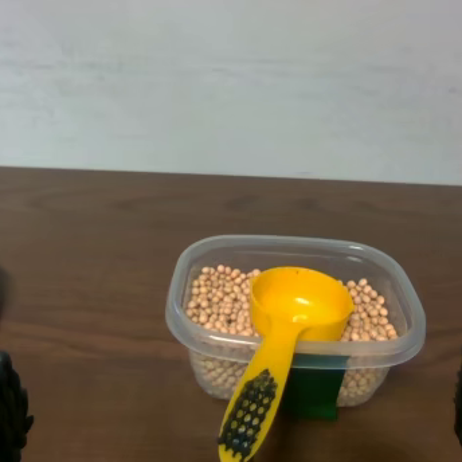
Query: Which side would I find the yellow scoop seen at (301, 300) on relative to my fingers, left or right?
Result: right
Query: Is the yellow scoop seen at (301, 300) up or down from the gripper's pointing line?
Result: down
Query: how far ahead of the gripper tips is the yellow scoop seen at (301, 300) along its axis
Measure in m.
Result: 0.175 m
